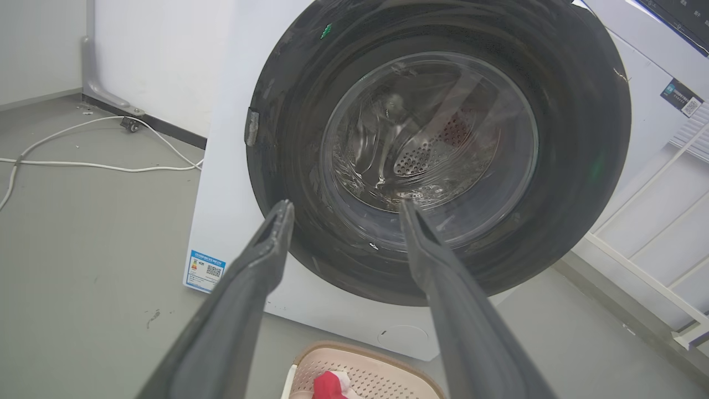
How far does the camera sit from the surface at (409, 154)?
around 45 centimeters
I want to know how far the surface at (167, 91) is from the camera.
around 97 centimeters
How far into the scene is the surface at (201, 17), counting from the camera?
around 84 centimeters
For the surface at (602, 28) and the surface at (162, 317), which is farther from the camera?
the surface at (162, 317)
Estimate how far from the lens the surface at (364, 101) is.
around 38 centimeters
